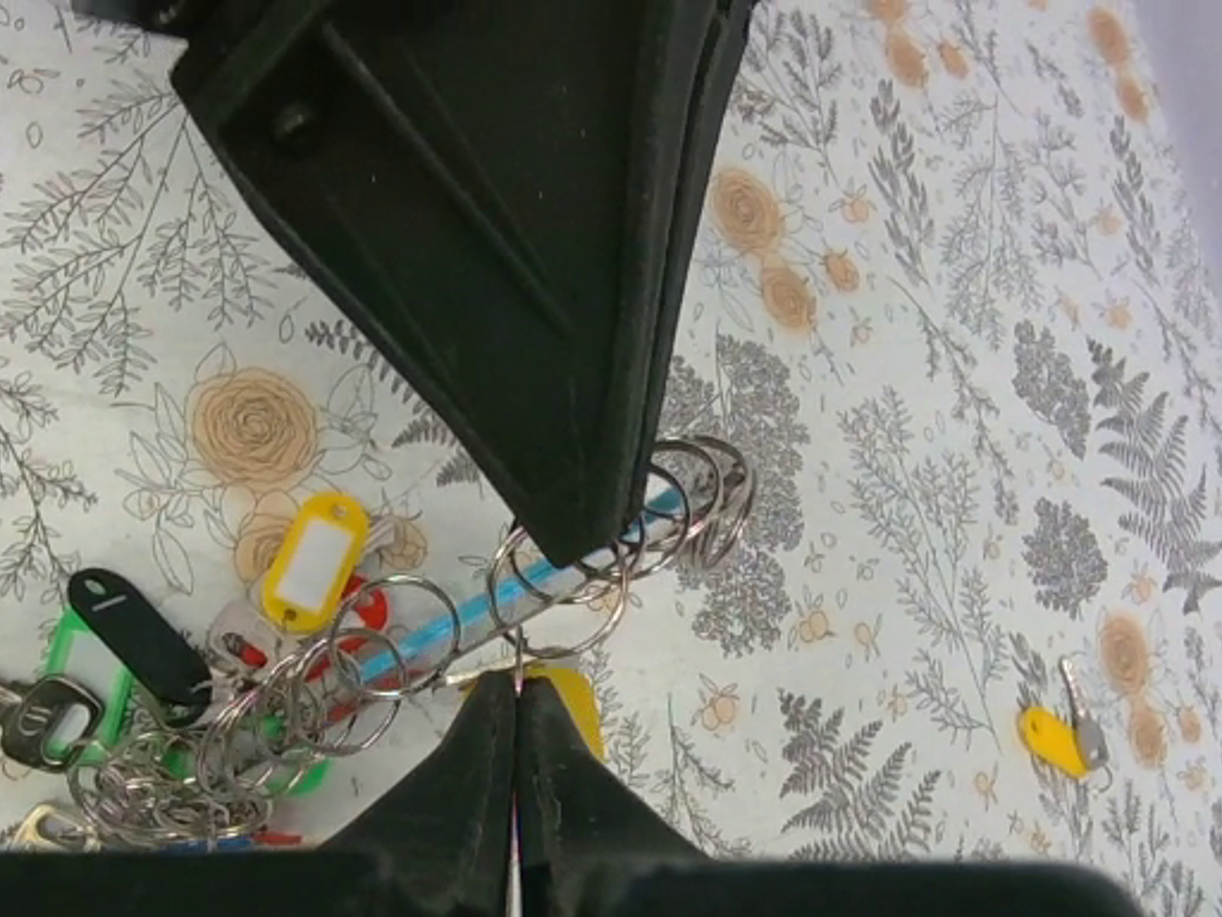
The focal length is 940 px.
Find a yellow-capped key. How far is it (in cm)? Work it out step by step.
Pixel: (304, 583)
Opposite edges: (282, 632), (343, 495)
Size in the image = √((343 − 282)² + (632 − 495)²) = 150 px
Physical size ≈ 4.5 cm
Distance = focal length × physical size / size in the image = 940 × 4.5 / 150 = 28.2 cm
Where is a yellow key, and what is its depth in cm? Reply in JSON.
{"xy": [1046, 734], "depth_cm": 41.3}
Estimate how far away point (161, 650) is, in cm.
25.7
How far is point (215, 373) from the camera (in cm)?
28.4
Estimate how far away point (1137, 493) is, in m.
0.485
